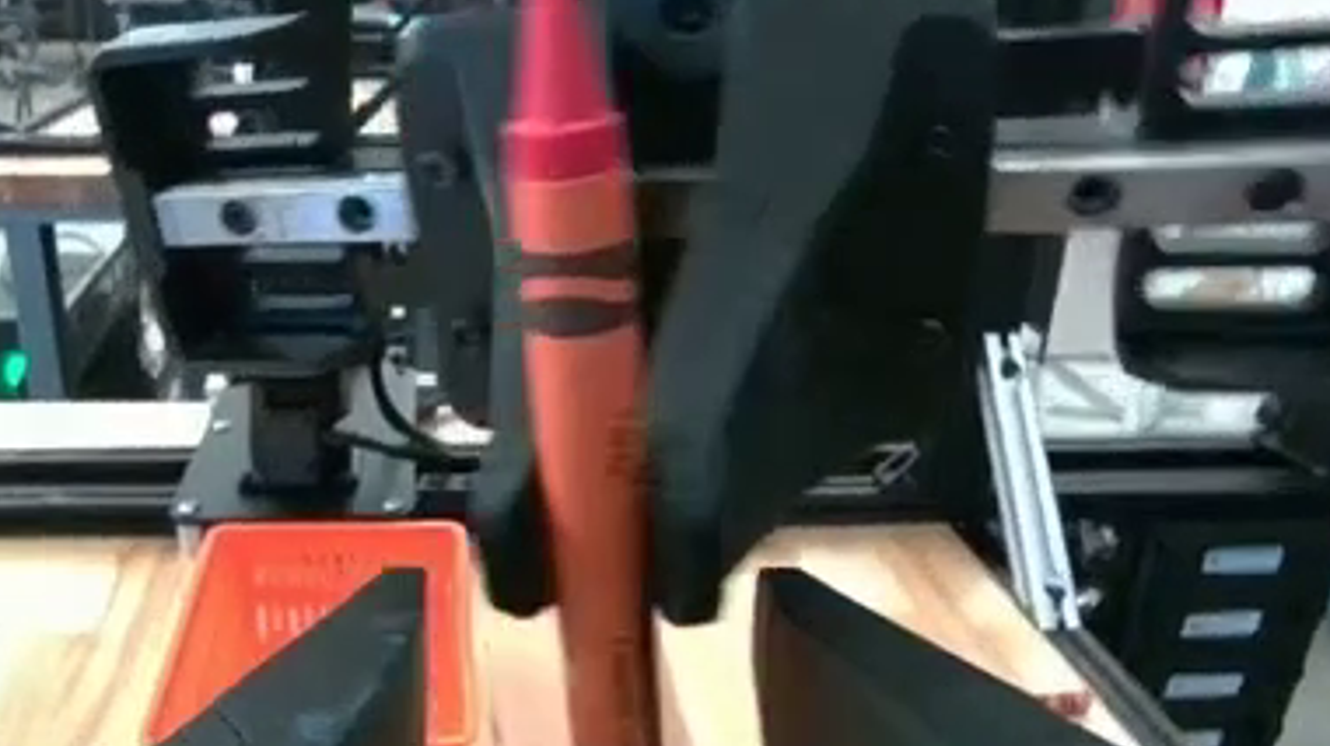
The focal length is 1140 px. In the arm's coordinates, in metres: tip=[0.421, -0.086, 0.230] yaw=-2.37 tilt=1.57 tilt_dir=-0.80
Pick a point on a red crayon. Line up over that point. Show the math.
Red crayon: pixel (572, 457)
Going straight down, the gripper lands at: (605, 627)
Gap right in the picture: about -0.005 m
Gap up in the picture: about -0.012 m (measured in the arm's xy plane; from this camera angle, the point appears above the landing spot)
Picture right, in the arm's axes = (cos(yaw), sin(yaw)) = (cos(-2.37), sin(-2.37)) = (-0.717, -0.697)
Picture up, in the arm's axes = (-sin(yaw), cos(yaw)) = (0.697, -0.717)
Move = gap right * picture right + gap up * picture up = -0.005 * (-0.717, -0.697) + (-0.012) * (0.697, -0.717) = (-0.005, 0.012) m
Goal = tip + move = (0.421, -0.086) + (-0.005, 0.012) = (0.416, -0.074) m
Distance to move = sqrt((-0.005)^2 + 0.012^2) = 0.013 m
Lined up already (within 0.02 m)? 0.013 < 0.02, so yes
